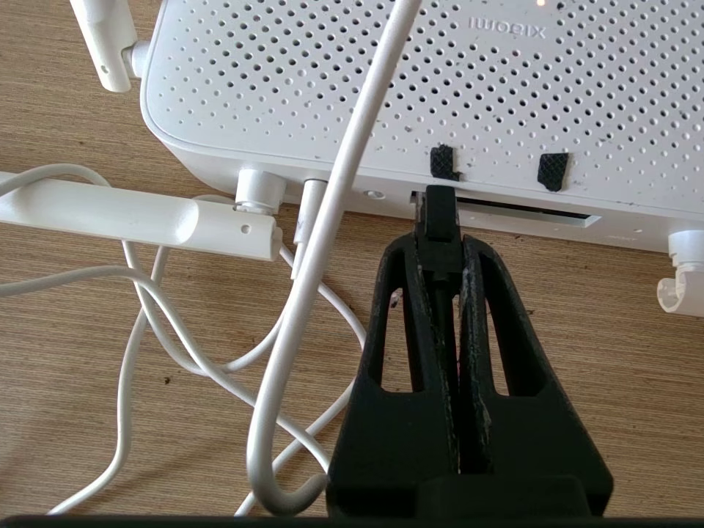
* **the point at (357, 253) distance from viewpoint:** 176mm
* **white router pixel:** (485, 88)
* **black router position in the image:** not in view
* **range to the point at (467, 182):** 139mm
